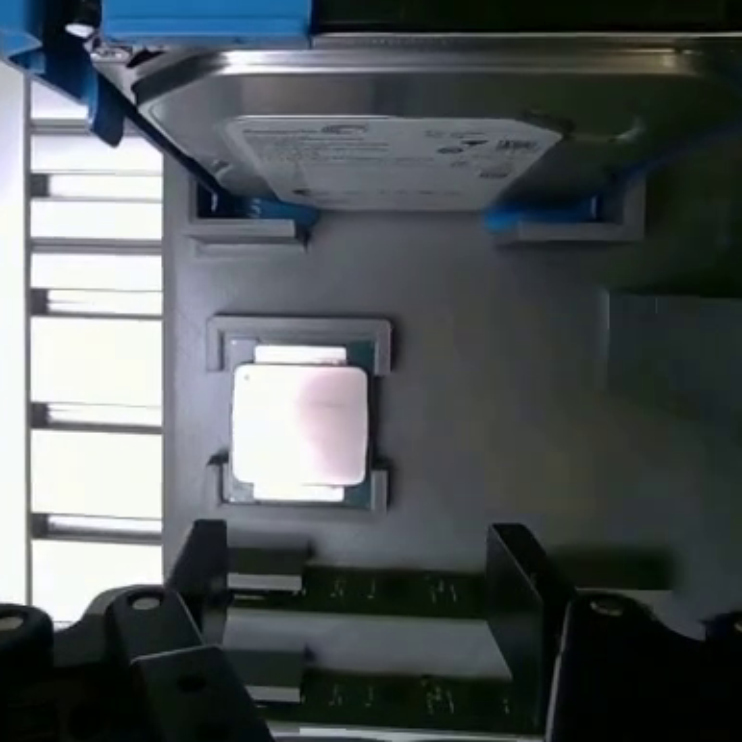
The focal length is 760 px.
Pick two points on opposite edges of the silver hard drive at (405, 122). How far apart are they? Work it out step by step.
Physical span: about 9.4 cm
Opposite edges: (151, 124), (731, 121)
Apparent span = sqrt((731 - 151)^2 + (124 - 121)^2) = 580 px
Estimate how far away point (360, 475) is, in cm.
23.6
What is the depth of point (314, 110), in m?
0.12
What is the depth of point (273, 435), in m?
0.24
